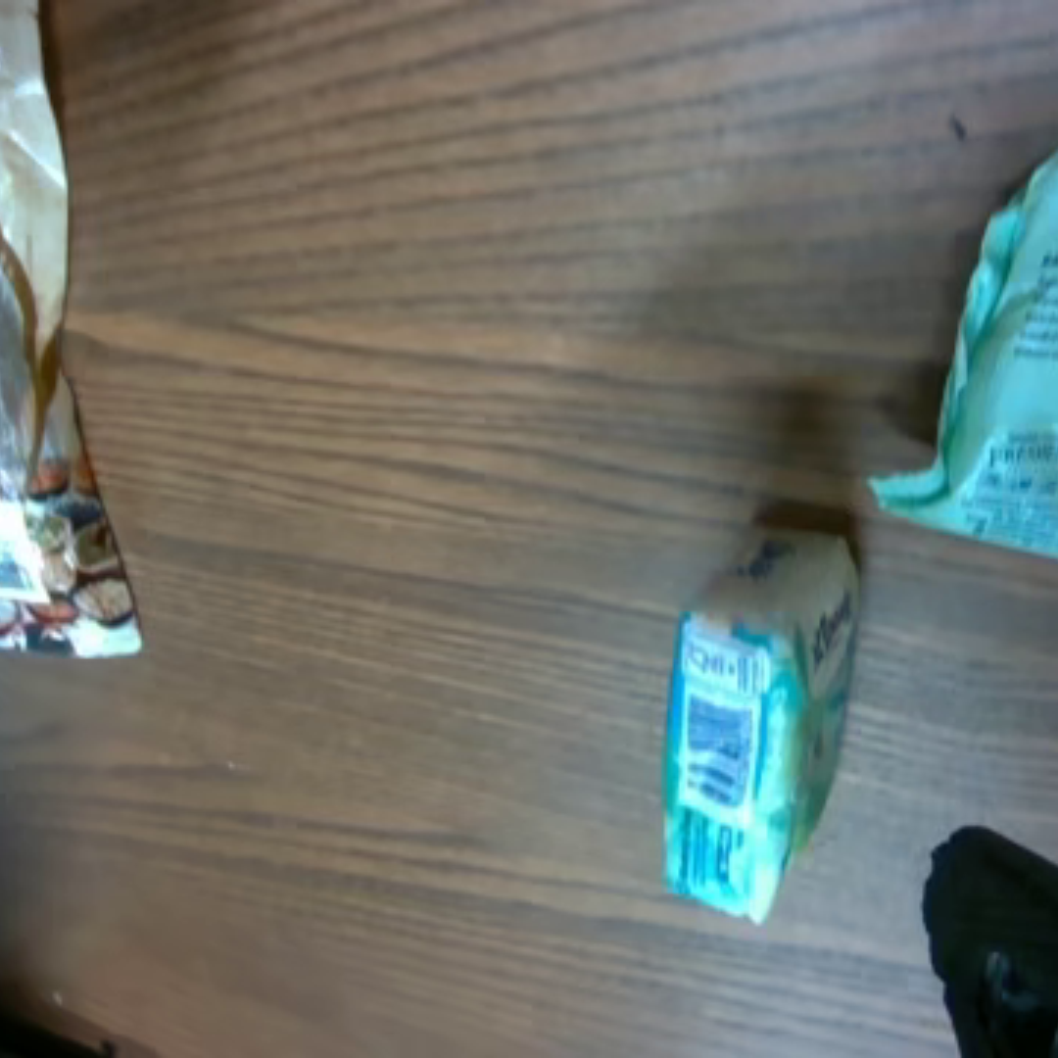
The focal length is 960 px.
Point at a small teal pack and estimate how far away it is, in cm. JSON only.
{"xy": [768, 627], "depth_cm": 18.1}
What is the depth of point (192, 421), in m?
0.288
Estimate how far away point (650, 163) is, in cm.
20.5
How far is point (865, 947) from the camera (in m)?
0.258
